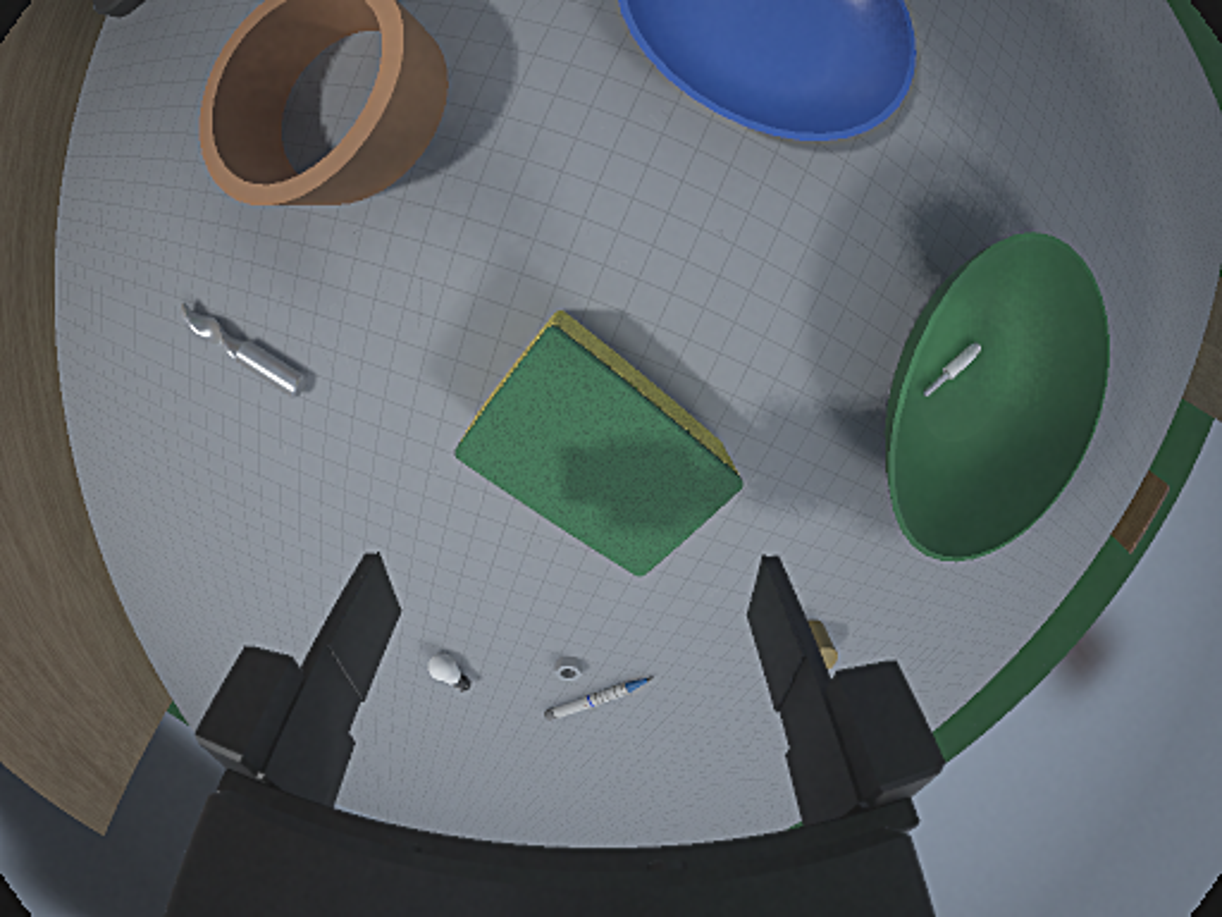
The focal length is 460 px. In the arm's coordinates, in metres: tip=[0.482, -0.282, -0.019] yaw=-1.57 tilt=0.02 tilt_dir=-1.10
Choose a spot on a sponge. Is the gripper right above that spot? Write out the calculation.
Sponge: at (597, 450)
Going straight down, the gripper lands at: (576, 459)
Gap right in the picture ≈ 0.008 m
Gap up in the picture ≈ 0.004 m
Picture right, in the arm's axes = (cos(yaw), sin(yaw)) = (cos(-1.57), sin(-1.57)) = (0.001, -1.000)
Picture up, in the arm's axes = (-sin(yaw), cos(yaw)) = (1.000, 0.001)
Move = gap right × picture right + gap up × picture up = 0.008 × (0.001, -1.000) + 0.004 × (1.000, 0.001) = (0.004, -0.008) m
New position = tip + move = (0.482, -0.282) + (0.004, -0.008) = (0.486, -0.290) m
Distance to move = √(0.004² + (-0.008)²) = 0.009 m
Lined up (within 0.02 m)? 0.009 < 0.02, so yes
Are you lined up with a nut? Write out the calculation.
Nut: at (569, 669)
Going straight down, the gripper lands at: (576, 459)
Gap right in the picture ≈ -0.014 m
Gap up in the picture ≈ -0.178 m
Picture right, in the arm's axes = (cos(yaw), sin(yaw)) = (cos(-1.57), sin(-1.57)) = (0.001, -1.000)
Picture up, in the arm's axes = (-sin(yaw), cos(yaw)) = (1.000, 0.001)
Move = gap right × picture right + gap up × picture up = -0.014 × (0.001, -1.000) + (-0.178) × (1.000, 0.001) = (-0.178, 0.014) m
New position = tip + move = (0.482, -0.282) + (-0.178, 0.014) = (0.304, -0.268) m
Distance to move = √((-0.178)² + 0.014²) = 0.179 m
Lined up (within 0.02 m)? 0.179 ≥ 0.02, so no
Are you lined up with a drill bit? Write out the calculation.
Drill bit: at (247, 354)
Going straight down, the gripper lands at: (576, 459)
Gap right in the picture ≈ -0.162 m
Gap up in the picture ≈ 0.045 m
Picture right, in the arm's axes = (cos(yaw), sin(yaw)) = (cos(-1.57), sin(-1.57)) = (0.001, -1.000)
Picture up, in the arm's axes = (-sin(yaw), cos(yaw)) = (1.000, 0.001)
Move = gap right × picture right + gap up × picture up = -0.162 × (0.001, -1.000) + 0.045 × (1.000, 0.001) = (0.045, 0.162) m
New position = tip + move = (0.482, -0.282) + (0.045, 0.162) = (0.527, -0.120) m
Distance to move = √(0.045² + 0.162²) = 0.168 m
Lined up (within 0.02 m)? 0.168 ≥ 0.02, so no
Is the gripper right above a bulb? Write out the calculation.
Bulb: at (447, 672)
Going straight down, the gripper lands at: (576, 459)
Gap right in the picture ≈ -0.093 m
Gap up in the picture ≈ -0.167 m
Picture right, in the arm's axes = (cos(yaw), sin(yaw)) = (cos(-1.57), sin(-1.57)) = (0.001, -1.000)
Picture up, in the arm's axes = (-sin(yaw), cos(yaw)) = (1.000, 0.001)
Move = gap right × picture right + gap up × picture up = -0.093 × (0.001, -1.000) + (-0.167) × (1.000, 0.001) = (-0.167, 0.093) m
New position = tip + move = (0.482, -0.282) + (-0.167, 0.093) = (0.315, -0.189) m
Distance to move = √((-0.167)² + 0.093²) = 0.191 m
Lined up (within 0.02 m)? 0.191 ≥ 0.02, so no
